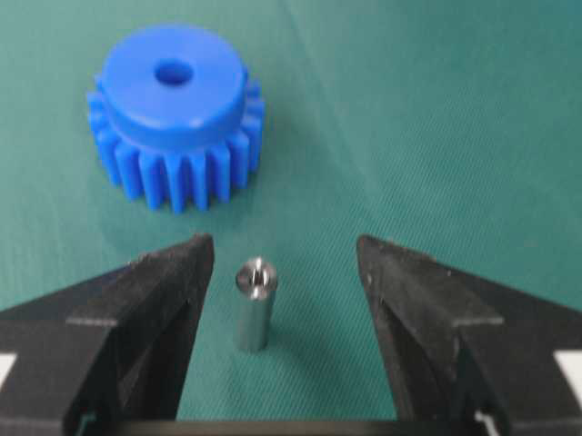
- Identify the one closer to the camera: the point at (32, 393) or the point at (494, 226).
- I'd say the point at (32, 393).
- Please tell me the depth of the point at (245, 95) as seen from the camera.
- Approximately 21.1 cm.
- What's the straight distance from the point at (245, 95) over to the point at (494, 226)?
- Looks like 11.2 cm.
